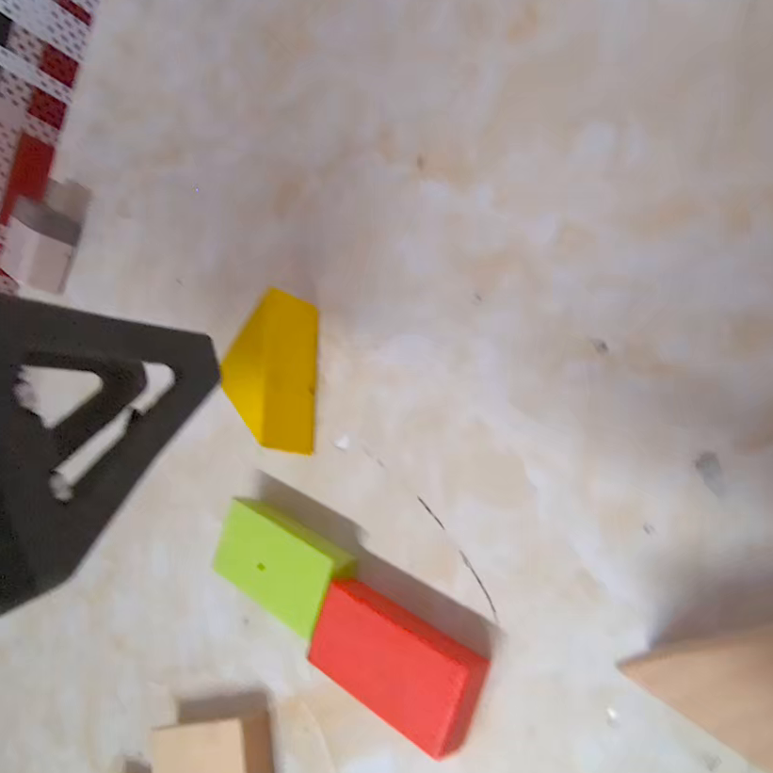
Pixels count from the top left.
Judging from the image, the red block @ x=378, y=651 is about 5.8 cm long.
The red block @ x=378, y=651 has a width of 3.2 cm.
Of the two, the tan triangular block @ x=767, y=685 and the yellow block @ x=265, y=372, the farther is the yellow block.
